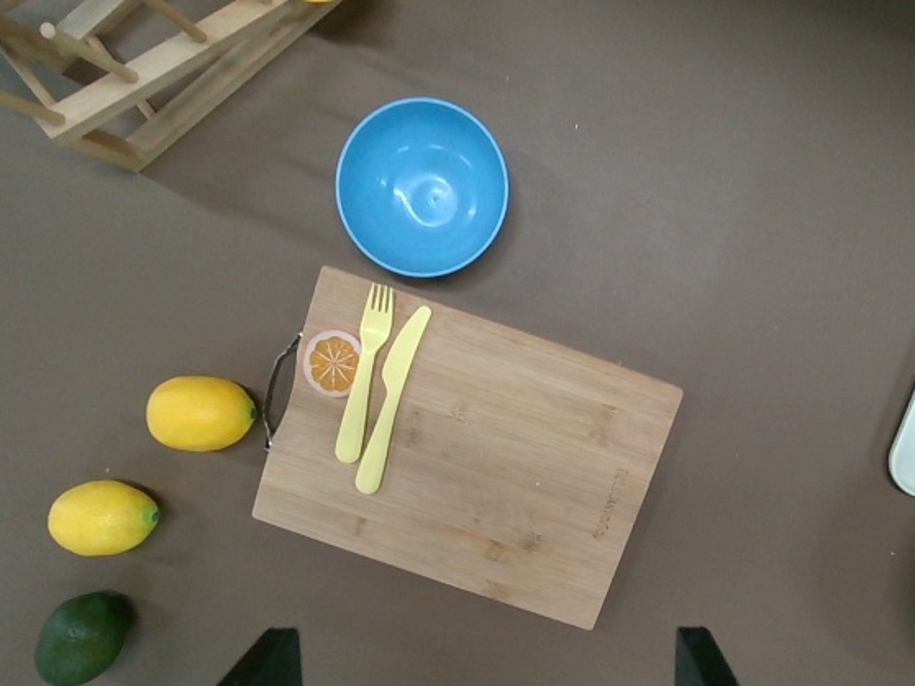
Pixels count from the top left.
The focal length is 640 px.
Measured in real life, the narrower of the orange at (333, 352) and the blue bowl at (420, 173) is the orange.
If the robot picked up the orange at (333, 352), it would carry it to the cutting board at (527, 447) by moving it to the right in the frame.
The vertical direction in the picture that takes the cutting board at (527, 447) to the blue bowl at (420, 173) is up.
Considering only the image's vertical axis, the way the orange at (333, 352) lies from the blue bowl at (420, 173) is down.
